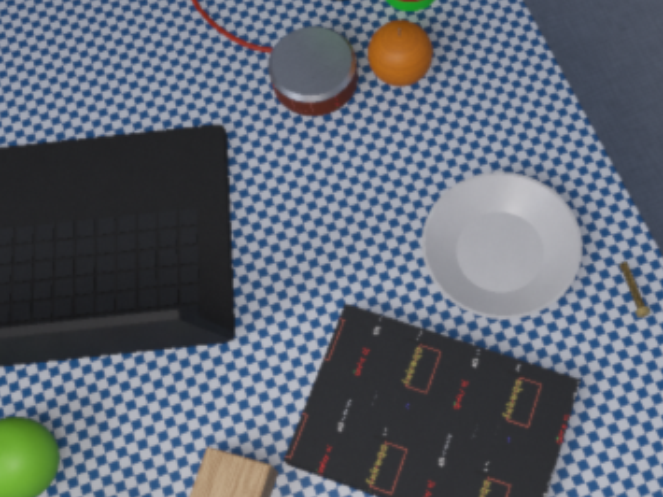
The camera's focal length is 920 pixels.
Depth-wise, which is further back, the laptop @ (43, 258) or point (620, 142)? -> point (620, 142)
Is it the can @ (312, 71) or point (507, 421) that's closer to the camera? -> point (507, 421)
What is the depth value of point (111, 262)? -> 33.5 inches
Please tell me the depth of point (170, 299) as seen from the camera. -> 32.7 inches
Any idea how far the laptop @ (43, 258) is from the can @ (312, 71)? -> 11.9 inches
